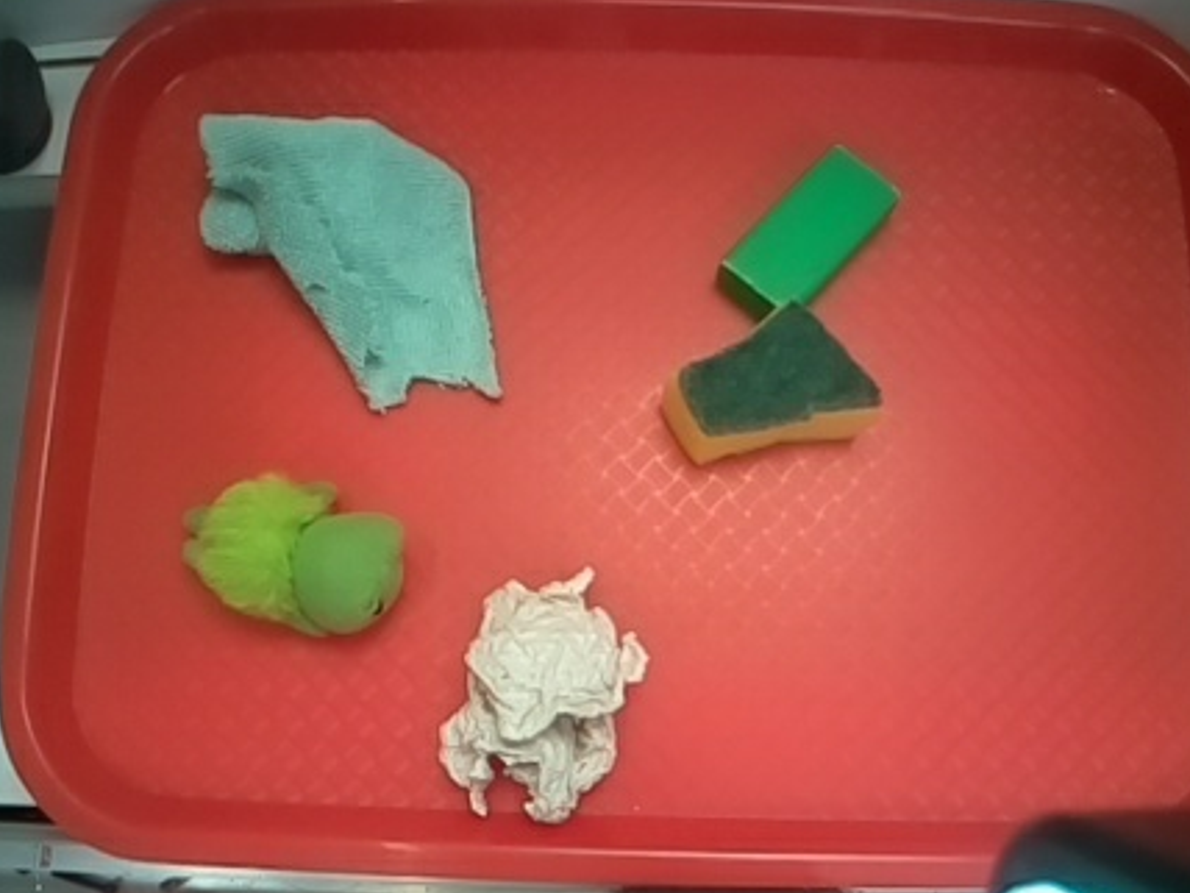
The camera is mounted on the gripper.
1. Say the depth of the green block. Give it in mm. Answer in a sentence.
The green block appears at a camera distance of 286 mm.
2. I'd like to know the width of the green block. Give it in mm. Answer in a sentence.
The breadth of the green block is about 28 mm.
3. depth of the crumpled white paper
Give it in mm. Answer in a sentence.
The crumpled white paper lies at roughly 252 mm from the camera.
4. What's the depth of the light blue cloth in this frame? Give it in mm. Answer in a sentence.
From the viewpoint of this photo, the light blue cloth is 287 mm away.
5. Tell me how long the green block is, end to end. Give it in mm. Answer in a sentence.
The object referred to as the green block is roughly 60 mm long.
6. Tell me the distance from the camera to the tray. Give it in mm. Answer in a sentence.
The distance between the camera and the tray comes out to 280 mm.
